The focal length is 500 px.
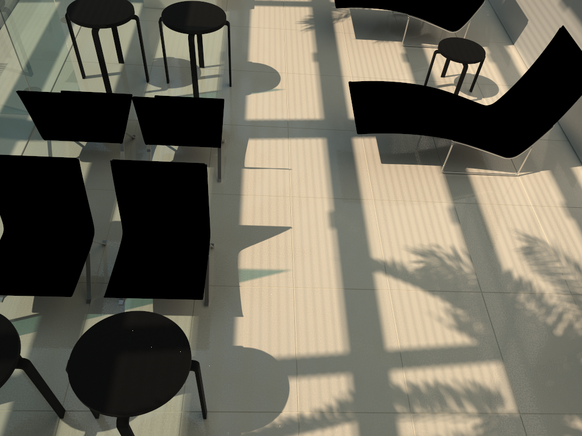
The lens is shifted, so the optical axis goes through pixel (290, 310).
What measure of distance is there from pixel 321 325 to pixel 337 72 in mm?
3874

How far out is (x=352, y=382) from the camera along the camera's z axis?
3712mm

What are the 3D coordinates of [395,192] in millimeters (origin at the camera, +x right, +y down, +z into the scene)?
(1060, -1194, 5010)

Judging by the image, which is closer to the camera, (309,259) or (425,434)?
(425,434)

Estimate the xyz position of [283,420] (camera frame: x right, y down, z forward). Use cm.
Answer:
(-5, 78, 350)

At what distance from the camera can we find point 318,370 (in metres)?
3.75

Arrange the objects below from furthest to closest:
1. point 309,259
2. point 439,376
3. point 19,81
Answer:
1. point 19,81
2. point 309,259
3. point 439,376

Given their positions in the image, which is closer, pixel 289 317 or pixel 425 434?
pixel 425 434

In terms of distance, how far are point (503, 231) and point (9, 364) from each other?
4278 mm

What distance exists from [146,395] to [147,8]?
21.0 feet

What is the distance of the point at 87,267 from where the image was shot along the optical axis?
393 cm

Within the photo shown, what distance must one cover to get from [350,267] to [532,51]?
4664mm

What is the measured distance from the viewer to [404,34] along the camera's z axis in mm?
6664

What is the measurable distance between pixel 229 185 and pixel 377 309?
1.95 metres

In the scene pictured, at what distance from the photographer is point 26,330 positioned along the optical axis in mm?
3774

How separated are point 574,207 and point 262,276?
11.0ft

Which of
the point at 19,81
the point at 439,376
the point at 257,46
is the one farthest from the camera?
the point at 257,46

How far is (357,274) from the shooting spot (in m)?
4.34

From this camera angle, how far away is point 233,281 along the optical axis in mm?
4188

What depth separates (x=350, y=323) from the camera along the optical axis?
13.2 ft

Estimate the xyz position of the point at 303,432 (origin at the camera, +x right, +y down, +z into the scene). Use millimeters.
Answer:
(89, 857, 3455)

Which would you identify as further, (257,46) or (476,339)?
(257,46)

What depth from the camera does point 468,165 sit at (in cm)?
535
